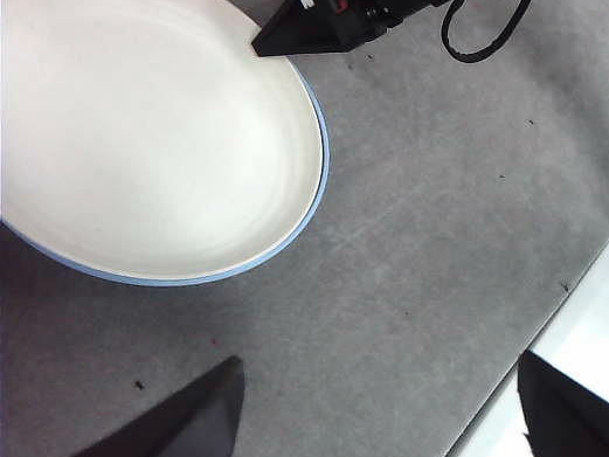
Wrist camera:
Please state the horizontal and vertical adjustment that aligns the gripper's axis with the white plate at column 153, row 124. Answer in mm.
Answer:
It's 132 mm to the left and 27 mm up.
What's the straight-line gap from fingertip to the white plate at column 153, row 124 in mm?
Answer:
Looks like 245 mm.
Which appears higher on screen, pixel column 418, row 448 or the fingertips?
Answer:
The fingertips are higher in the photo.
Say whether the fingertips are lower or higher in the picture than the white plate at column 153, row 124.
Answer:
The fingertips are lower in the picture.
